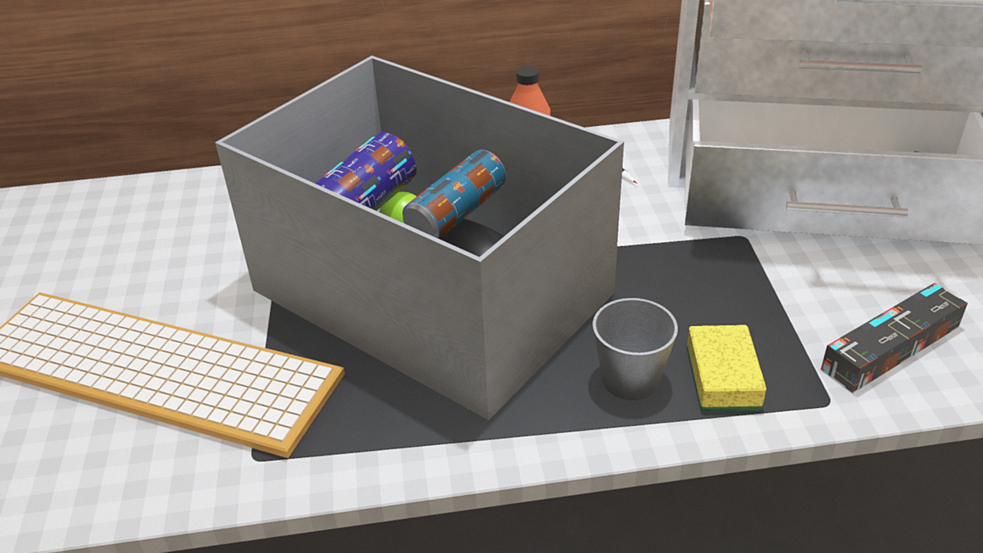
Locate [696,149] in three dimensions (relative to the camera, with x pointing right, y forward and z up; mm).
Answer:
(257, 1173, 160)

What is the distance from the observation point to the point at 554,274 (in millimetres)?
1010

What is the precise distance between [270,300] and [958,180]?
865 millimetres

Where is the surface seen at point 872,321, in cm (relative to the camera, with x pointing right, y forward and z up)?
(43.2, 105.7, -5.1)

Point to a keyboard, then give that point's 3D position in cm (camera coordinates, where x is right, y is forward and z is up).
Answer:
(166, 372), at (-36.9, 106.1, -11.0)

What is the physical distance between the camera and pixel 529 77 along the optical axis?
3.991ft

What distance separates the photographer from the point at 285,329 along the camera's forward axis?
1137 mm

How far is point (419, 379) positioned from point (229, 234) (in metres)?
0.41

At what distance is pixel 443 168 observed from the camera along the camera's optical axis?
1237mm

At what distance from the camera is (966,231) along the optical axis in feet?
3.90

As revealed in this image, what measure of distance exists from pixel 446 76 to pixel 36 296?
0.72 metres

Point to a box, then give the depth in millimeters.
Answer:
[892,337], 1037 millimeters

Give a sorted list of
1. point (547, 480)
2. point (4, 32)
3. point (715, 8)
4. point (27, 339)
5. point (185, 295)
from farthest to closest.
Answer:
1. point (4, 32)
2. point (185, 295)
3. point (27, 339)
4. point (715, 8)
5. point (547, 480)

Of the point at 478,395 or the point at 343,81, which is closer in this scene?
the point at 478,395

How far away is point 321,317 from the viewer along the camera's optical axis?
3.683ft

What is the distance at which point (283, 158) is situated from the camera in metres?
1.15

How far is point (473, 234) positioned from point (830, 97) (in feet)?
1.63

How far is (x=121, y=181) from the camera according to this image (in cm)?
140.9
